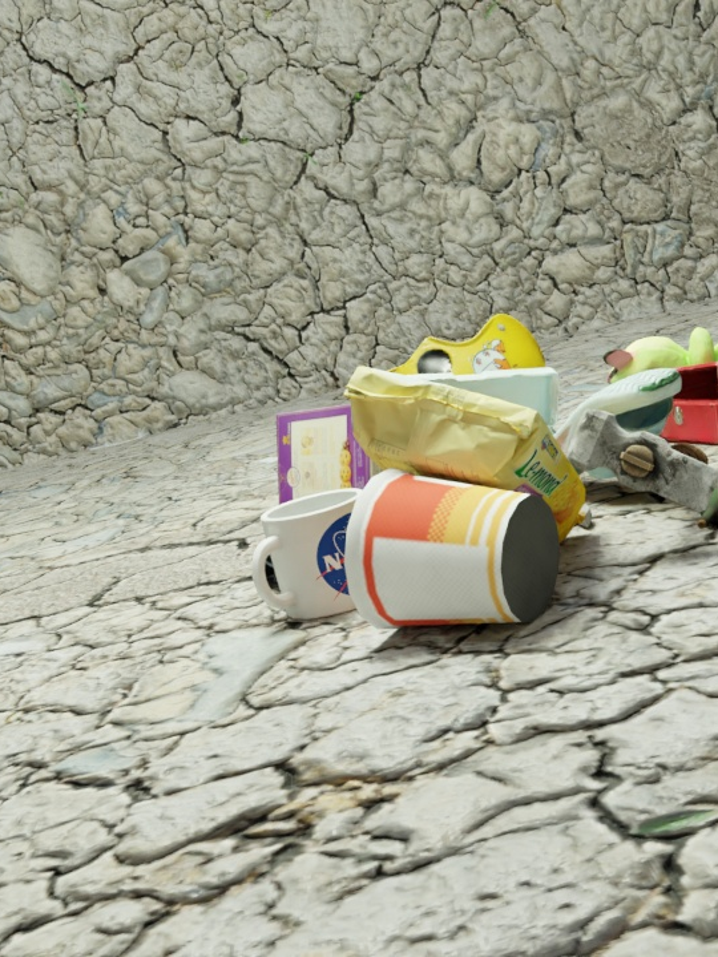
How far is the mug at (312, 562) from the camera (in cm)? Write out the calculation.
Endpoints: (306, 496), (306, 621)
Physical size ≈ 10.8 cm
Apparent size = 621 − 496 = 125 px
Focal length ≈ 1220 px
Distance = focal length × physical size / apparent size = 1220 × 10.8 / 125 = 105.4 cm
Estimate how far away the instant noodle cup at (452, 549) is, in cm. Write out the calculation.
Endpoints: (345, 549), (559, 549)
Physical size ≈ 16.0 cm
Apparent size = 559 − 345 = 214 px
Distance = focal length × physical size / apparent size = 1220 × 16.0 / 214 = 91.2 cm
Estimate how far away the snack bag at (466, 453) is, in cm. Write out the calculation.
Endpoints: (345, 394), (584, 485)
Physical size ≈ 21.5 cm
Apparent size = √((584 − 345)² + (485 − 394)²) = 256 px
Distance = focal length × physical size / apparent size = 1220 × 21.5 / 256 = 102.5 cm
